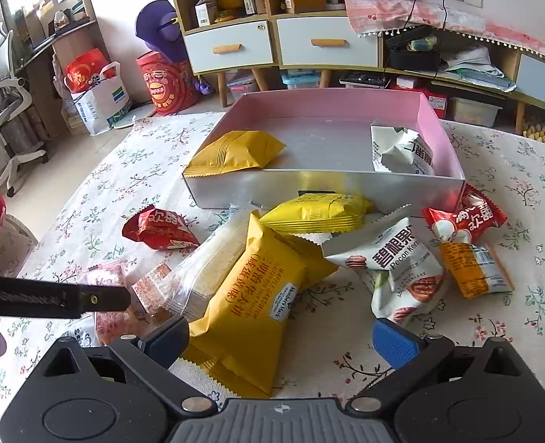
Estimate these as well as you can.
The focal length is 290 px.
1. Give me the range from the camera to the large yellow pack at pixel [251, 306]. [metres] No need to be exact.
0.16 metres
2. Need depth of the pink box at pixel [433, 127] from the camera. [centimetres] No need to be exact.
28 centimetres
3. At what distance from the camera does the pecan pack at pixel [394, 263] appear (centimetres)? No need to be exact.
16 centimetres
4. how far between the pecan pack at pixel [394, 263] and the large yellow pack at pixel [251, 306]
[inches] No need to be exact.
3 inches
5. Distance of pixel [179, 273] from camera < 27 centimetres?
Yes
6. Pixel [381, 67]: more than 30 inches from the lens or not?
Yes
